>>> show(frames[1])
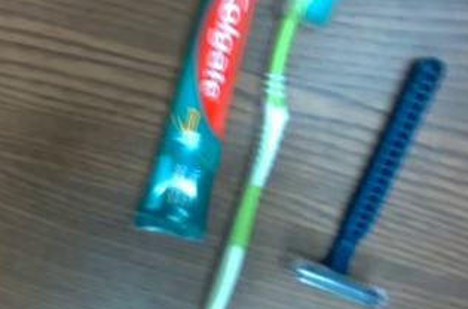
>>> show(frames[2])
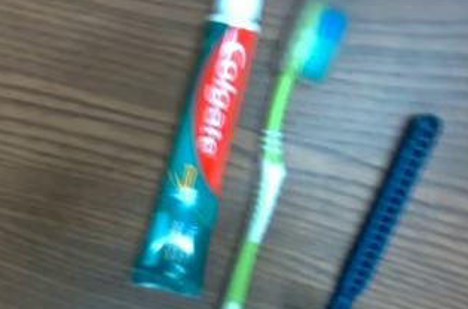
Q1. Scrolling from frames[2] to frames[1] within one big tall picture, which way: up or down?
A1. Down.

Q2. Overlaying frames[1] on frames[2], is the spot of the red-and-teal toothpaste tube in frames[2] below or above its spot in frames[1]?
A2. Below.

